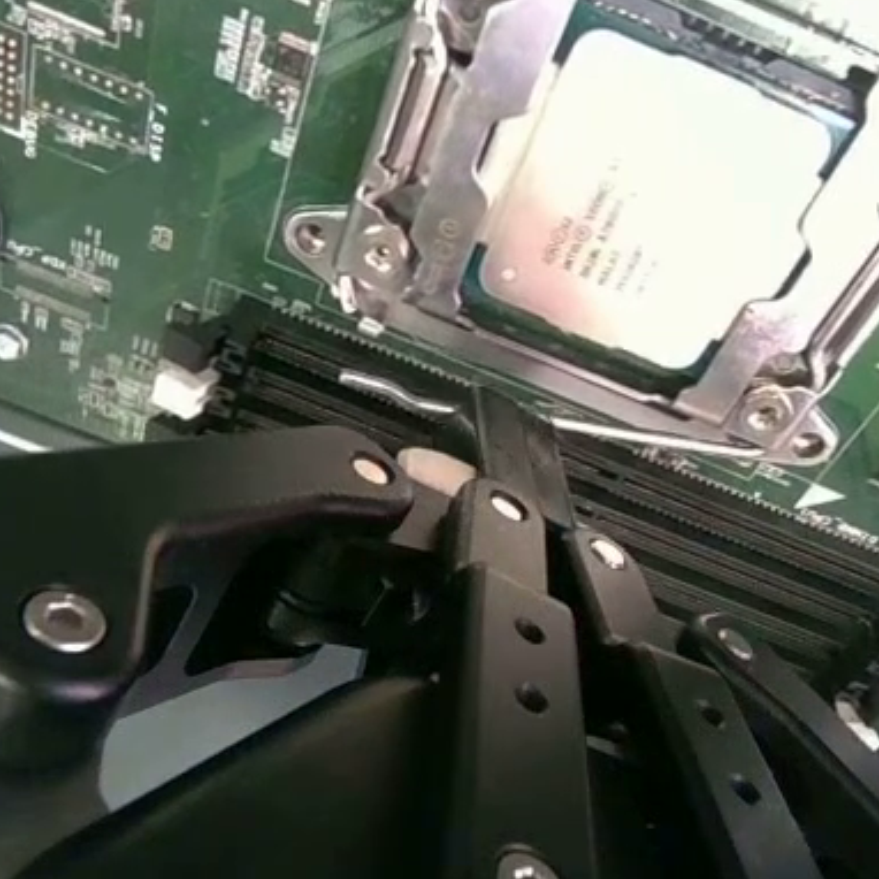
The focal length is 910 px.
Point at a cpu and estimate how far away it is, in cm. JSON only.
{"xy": [661, 187], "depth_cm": 13.3}
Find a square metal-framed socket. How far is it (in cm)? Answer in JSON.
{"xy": [396, 199], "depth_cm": 14.6}
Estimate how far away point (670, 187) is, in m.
0.133
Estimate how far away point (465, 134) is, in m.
0.135
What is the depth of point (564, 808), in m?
0.071
